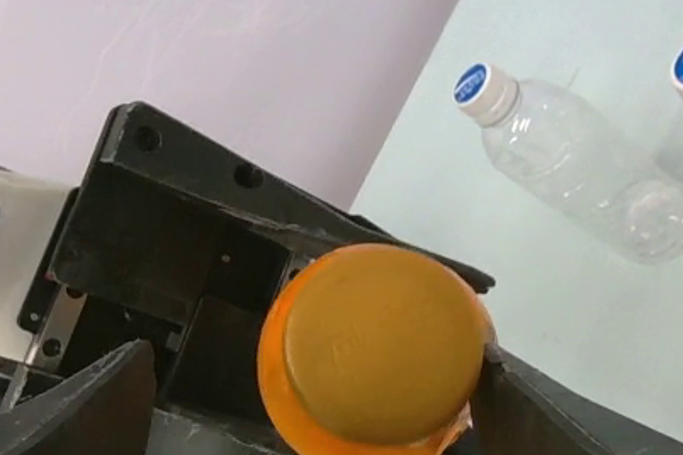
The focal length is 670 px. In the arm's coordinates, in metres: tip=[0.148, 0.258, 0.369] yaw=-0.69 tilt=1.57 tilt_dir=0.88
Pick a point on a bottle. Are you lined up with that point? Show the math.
Bottle: pixel (547, 140)
Spot straight below the gripper: (309, 359)
Gap right in the picture ≈ -0.011 m (measured in the arm's xy plane; from this camera angle, the point appears right of the landing spot)
Gap up in the picture ≈ 0.228 m
Picture right, in the arm's axes = (cos(yaw), sin(yaw)) = (cos(-0.69), sin(-0.69)) = (0.771, -0.637)
Picture up, in the arm's axes = (-sin(yaw), cos(yaw)) = (0.637, 0.771)
Move = gap right × picture right + gap up × picture up = -0.011 × (0.771, -0.637) + 0.228 × (0.637, 0.771) = (0.137, 0.183) m
New position = tip + move = (0.148, 0.258) + (0.137, 0.183) = (0.285, 0.441) m
Distance to move = √(0.137² + 0.183²) = 0.229 m
Lined up (within 0.02 m)? 0.229 ≥ 0.02, so no
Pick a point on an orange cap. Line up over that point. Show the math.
Orange cap: pixel (372, 340)
Spot straight below the gripper: (309, 359)
Gap right in the picture ≈ 0.027 m
Gap up in the picture ≈ -0.012 m (measured in the arm's xy plane; from this camera angle, the point appears above the landing spot)
Picture right, in the arm's axes = (cos(yaw), sin(yaw)) = (cos(-0.69), sin(-0.69)) = (0.771, -0.637)
Picture up, in the arm's axes = (-sin(yaw), cos(yaw)) = (0.637, 0.771)
Move = gap right × picture right + gap up × picture up = 0.027 × (0.771, -0.637) + (-0.012) × (0.637, 0.771) = (0.013, -0.026) m
New position = tip + move = (0.148, 0.258) + (0.013, -0.026) = (0.161, 0.232) m
Distance to move = √(0.013² + (-0.026)²) = 0.029 m
Lined up before moving (within 0.02 m)? 0.029 ≥ 0.02, so no
